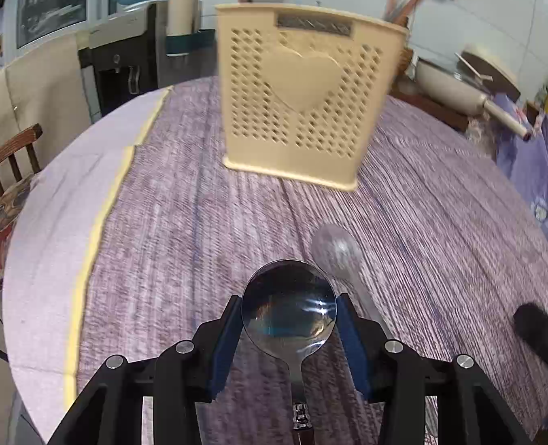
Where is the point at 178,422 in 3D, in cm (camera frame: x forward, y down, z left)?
(4.3, 4.8, 2.5)

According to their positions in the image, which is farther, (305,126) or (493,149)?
(493,149)

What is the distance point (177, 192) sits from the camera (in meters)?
0.207

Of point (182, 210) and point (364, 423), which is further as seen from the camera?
point (182, 210)

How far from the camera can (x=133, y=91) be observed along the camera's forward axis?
25.50 inches

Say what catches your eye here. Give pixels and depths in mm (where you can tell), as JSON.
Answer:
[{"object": "wooden chair", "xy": [6, 159]}, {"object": "cream perforated utensil holder", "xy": [301, 95], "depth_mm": 169}, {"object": "metal spoon", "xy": [289, 309], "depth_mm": 103}]

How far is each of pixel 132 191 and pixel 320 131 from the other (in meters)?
0.177

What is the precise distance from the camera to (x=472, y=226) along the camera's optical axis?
20.6 centimetres

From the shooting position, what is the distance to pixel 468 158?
1.075 feet

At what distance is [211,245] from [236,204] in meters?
0.045

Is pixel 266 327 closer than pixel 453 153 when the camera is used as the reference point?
Yes

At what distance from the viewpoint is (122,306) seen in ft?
0.434

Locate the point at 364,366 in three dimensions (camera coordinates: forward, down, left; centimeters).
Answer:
(6.7, 4.7, -2.9)

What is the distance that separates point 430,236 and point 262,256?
0.150 metres

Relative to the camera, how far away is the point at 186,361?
0.068m

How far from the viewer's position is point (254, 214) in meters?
0.194

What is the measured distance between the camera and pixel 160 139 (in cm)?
27.7

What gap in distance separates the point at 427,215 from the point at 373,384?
0.201 metres
